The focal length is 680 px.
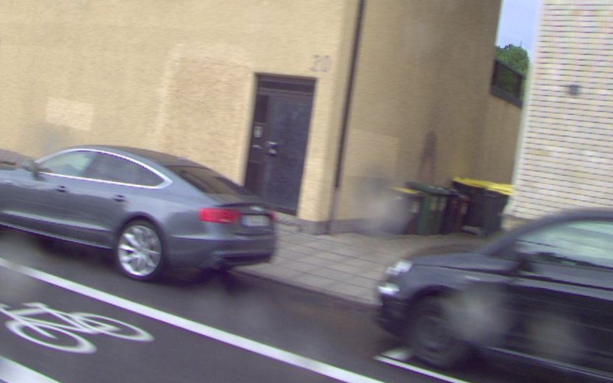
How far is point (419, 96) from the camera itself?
15212 mm

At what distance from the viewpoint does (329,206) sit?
12.3m

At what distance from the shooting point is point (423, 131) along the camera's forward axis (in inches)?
621

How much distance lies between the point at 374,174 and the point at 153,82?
197 inches

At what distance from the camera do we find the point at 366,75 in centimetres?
1291

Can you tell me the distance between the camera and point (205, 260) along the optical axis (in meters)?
7.22

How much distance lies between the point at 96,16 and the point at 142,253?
937 centimetres

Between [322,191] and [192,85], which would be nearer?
[322,191]

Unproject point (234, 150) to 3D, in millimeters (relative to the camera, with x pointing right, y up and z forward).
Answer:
(-1394, 766, 12954)

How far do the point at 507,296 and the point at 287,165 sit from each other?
7.33 meters

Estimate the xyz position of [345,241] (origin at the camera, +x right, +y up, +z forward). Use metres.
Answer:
(0.67, -0.83, 11.95)

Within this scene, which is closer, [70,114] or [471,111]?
[70,114]

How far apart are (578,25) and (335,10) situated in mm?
3960

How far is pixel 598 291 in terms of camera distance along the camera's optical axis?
531 cm

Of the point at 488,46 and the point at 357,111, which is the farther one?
the point at 488,46

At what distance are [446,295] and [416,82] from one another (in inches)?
377

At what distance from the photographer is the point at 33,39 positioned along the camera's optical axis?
16.5 meters

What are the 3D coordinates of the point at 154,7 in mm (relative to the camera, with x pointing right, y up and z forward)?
(-3263, 3798, 14110)

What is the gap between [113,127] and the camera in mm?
14655

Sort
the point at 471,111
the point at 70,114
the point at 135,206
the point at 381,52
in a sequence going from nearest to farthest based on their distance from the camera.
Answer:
the point at 135,206 → the point at 381,52 → the point at 70,114 → the point at 471,111

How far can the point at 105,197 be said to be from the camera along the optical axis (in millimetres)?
7651

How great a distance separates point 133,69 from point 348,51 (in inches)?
198

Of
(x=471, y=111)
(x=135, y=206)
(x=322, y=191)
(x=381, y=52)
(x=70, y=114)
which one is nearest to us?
(x=135, y=206)
